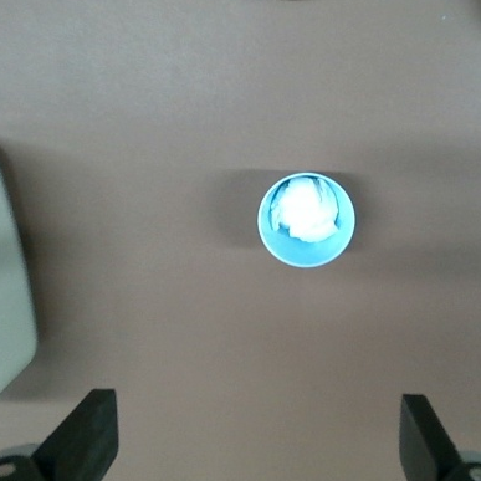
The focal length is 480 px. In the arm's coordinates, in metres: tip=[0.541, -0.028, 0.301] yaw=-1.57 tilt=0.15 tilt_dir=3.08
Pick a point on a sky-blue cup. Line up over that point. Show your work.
Sky-blue cup: at (298, 254)
Going straight down, the gripper lands at: (280, 239)
Gap right in the picture ≈ 0.015 m
Gap up in the picture ≈ -0.011 m
Picture right, in the arm's axes = (cos(yaw), sin(yaw)) = (cos(-1.57), sin(-1.57)) = (0.001, -1.000)
Picture up, in the arm's axes = (-sin(yaw), cos(yaw)) = (1.000, 0.001)
Move = gap right × picture right + gap up × picture up = 0.015 × (0.001, -1.000) + (-0.011) × (1.000, 0.001) = (-0.011, -0.015) m
Goal = tip + move = (0.541, -0.028) + (-0.011, -0.015) = (0.530, -0.043) m
Length of the move = √((-0.011)² + (-0.015)²) = 0.019 m
Lined up to begin with (within 0.02 m)? 0.019 < 0.02, so yes
